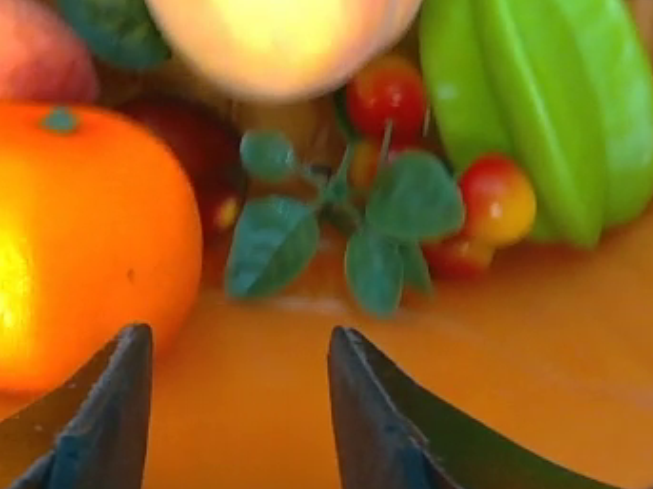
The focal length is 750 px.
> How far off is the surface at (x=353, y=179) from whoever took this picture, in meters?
0.227 meters.
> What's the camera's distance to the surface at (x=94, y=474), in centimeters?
Roughly 8.8 centimeters from the viewpoint.
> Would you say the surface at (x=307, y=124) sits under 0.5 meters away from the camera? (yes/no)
Yes.
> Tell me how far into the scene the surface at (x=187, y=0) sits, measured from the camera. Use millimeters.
Approximately 179 millimeters.
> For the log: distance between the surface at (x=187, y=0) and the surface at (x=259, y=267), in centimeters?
The distance is about 7.6 centimeters.
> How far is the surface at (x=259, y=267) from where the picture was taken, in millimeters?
The camera is 215 millimeters from the surface at (x=259, y=267).
